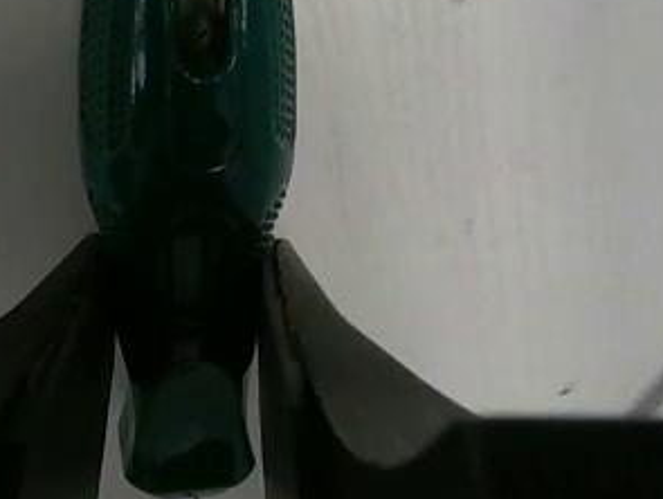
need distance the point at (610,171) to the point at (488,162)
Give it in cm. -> My estimate is 2.3 cm.
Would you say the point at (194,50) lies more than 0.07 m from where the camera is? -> yes
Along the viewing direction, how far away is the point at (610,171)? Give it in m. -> Depth: 0.163 m.
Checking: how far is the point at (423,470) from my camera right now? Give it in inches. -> The depth is 1.7 in.
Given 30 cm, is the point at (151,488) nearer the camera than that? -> yes
